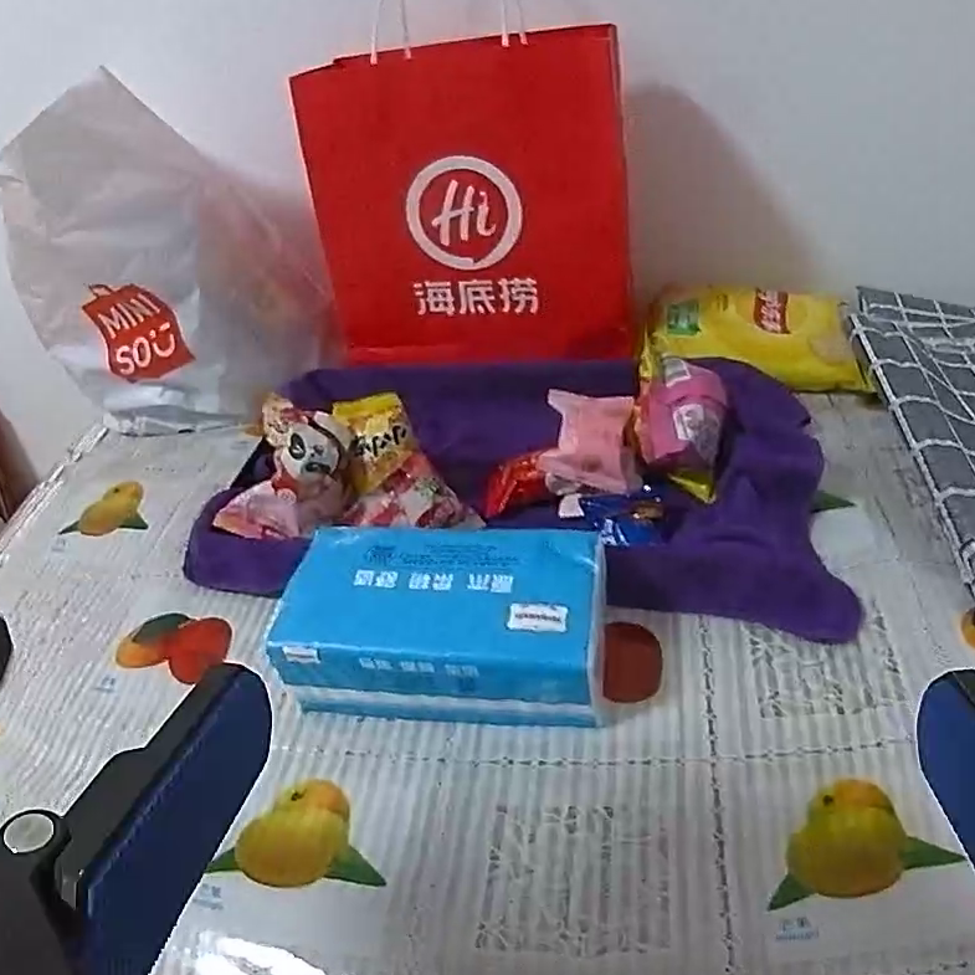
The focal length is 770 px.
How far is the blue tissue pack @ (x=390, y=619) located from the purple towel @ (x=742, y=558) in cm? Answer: In the real scene, the blue tissue pack @ (x=390, y=619) and the purple towel @ (x=742, y=558) are separated by 17.7 centimetres, point to point.
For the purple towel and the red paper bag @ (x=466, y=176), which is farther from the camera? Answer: Seen from the camera, of the purple towel and the red paper bag @ (x=466, y=176) the further one is the red paper bag.
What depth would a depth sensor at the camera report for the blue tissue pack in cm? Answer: In this image, the depth of the blue tissue pack is roughly 33.3 centimetres.
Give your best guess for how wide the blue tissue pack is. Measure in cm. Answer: In reality, the blue tissue pack is 9.2 centimetres wide.
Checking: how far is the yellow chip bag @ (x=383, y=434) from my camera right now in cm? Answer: The yellow chip bag @ (x=383, y=434) sits 43.5 centimetres from the camera.
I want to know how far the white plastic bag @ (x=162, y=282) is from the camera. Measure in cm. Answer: The distance between the lens and the white plastic bag @ (x=162, y=282) is 49.4 centimetres.
